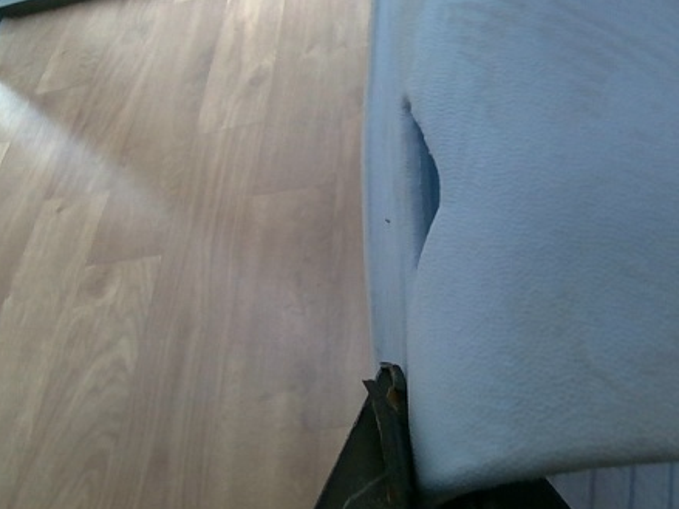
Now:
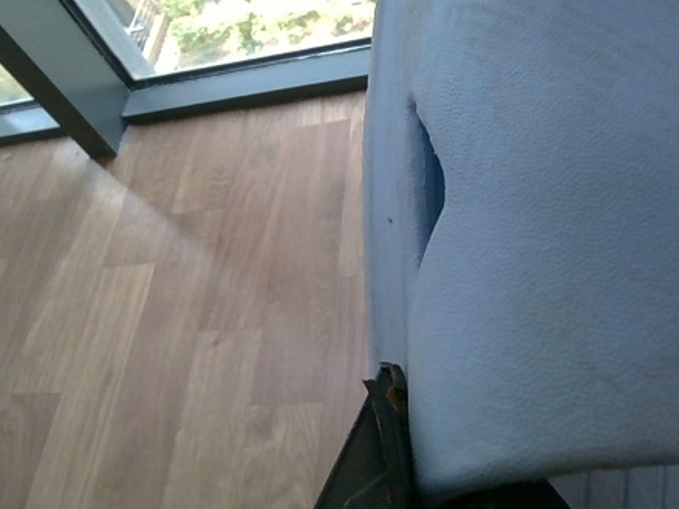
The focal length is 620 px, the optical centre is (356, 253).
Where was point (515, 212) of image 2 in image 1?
moved
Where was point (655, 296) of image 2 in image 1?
moved
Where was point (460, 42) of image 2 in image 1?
moved
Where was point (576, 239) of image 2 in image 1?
moved
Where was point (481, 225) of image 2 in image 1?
moved
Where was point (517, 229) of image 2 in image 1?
moved
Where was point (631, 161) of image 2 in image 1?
moved
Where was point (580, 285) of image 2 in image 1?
moved
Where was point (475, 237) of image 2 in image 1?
moved
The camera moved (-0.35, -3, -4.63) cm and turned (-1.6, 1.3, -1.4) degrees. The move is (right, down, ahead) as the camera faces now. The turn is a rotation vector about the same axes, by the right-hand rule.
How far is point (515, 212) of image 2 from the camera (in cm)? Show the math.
Same point in image 1: it moved, so can't triangulate
Estimated depth ≈ 7.2 cm
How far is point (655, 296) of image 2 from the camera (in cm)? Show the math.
Same point in image 1: it moved, so can't triangulate
Estimated depth ≈ 6.7 cm
